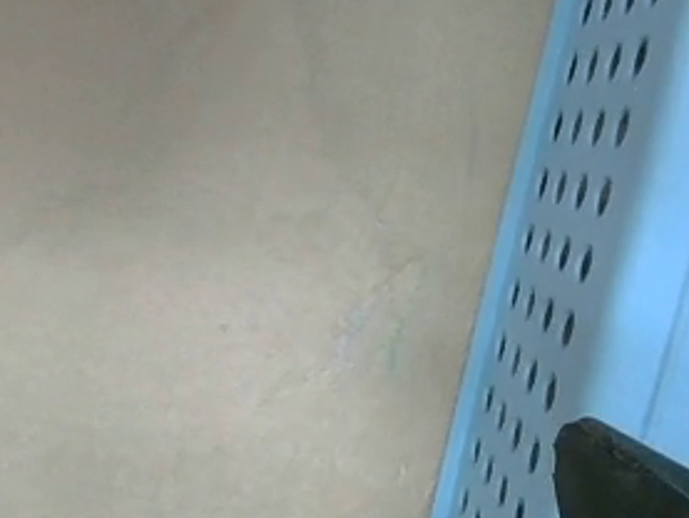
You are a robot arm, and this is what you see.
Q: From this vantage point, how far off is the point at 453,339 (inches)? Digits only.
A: 11.1
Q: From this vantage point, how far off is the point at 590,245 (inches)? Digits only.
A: 8.1
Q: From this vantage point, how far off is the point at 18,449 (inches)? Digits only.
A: 11.2
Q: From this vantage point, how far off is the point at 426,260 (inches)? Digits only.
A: 11.0
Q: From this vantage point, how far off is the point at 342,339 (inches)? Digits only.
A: 11.1
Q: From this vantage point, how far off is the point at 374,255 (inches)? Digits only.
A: 11.0
